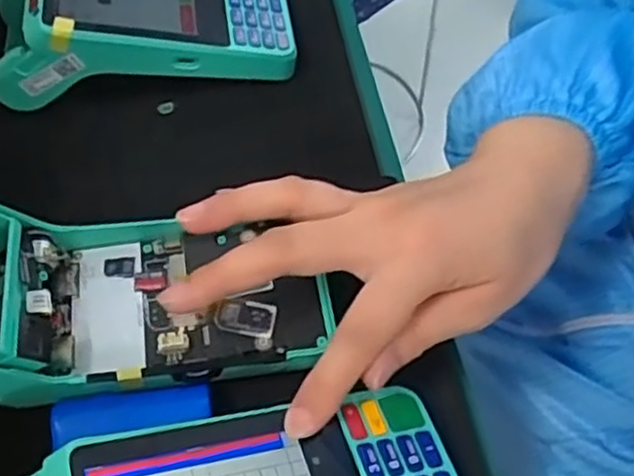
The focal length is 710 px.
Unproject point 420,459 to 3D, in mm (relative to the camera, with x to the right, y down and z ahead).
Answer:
(38, 83, 274)

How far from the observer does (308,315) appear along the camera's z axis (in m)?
0.304

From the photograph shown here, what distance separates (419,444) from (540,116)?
15.4 cm

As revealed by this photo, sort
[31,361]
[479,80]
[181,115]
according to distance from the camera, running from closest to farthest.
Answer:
[31,361], [479,80], [181,115]

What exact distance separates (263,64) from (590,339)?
0.773 feet

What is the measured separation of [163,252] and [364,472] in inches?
5.27

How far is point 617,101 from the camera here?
327 mm

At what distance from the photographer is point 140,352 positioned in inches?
11.93

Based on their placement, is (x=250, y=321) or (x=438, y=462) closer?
(x=438, y=462)

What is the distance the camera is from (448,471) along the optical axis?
274 mm

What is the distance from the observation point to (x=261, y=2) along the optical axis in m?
0.409

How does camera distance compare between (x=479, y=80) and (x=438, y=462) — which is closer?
(x=438, y=462)

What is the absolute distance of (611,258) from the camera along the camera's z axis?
427 millimetres

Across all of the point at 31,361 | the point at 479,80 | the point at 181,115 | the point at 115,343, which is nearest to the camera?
the point at 31,361

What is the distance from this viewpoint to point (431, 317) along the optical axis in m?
0.275

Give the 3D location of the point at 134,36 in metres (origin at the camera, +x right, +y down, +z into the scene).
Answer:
(-0.097, -0.107, 0.368)

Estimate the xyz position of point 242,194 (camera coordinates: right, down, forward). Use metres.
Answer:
(-0.029, -0.017, 0.277)

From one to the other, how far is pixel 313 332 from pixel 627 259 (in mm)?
213

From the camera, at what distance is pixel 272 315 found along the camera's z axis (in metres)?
0.306

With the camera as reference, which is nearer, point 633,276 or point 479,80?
point 479,80

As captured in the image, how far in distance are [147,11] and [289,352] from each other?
0.208 m

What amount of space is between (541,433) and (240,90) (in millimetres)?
264

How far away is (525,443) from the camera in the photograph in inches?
17.45
